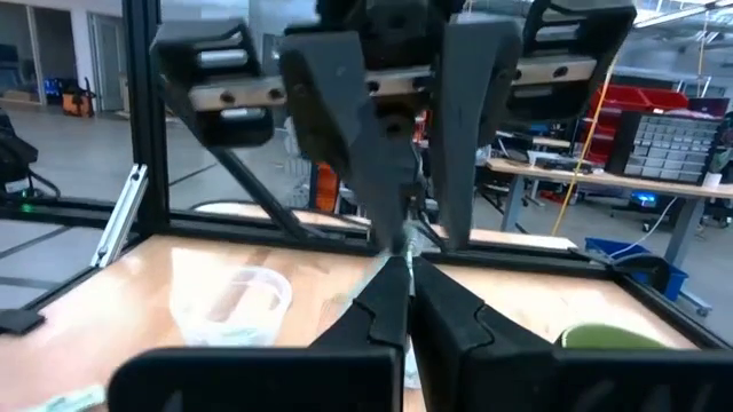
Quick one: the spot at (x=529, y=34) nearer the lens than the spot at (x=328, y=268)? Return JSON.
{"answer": true}
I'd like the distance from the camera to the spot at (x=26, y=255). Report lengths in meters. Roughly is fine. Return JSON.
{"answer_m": 2.0}
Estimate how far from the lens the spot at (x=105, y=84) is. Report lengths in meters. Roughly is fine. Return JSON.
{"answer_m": 4.8}
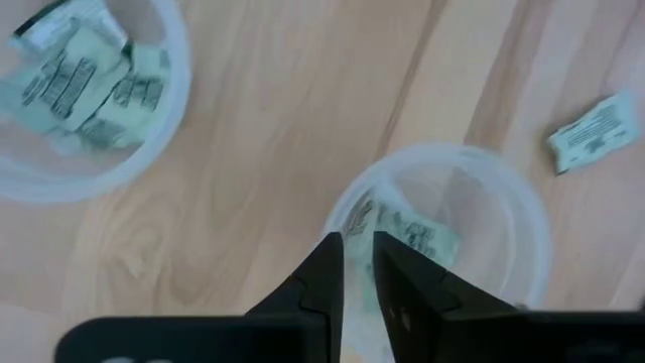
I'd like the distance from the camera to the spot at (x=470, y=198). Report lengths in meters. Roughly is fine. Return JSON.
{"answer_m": 0.2}
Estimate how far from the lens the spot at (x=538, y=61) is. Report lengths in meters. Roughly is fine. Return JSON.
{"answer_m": 0.2}
